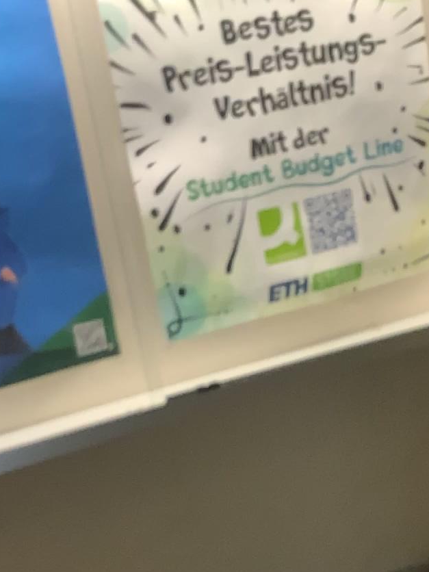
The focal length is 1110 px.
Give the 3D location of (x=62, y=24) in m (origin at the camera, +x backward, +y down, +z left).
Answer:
(-2.52, -0.58, 0.34)

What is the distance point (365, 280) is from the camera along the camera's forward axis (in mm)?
2891

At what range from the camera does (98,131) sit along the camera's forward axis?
2.57m

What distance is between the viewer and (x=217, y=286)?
272 cm

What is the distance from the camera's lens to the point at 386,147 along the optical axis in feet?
9.40

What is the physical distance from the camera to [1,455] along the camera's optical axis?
2448 mm

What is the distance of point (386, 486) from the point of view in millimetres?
3029

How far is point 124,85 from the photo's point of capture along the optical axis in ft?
8.48

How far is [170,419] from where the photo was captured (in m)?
2.73

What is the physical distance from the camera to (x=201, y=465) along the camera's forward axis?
110 inches
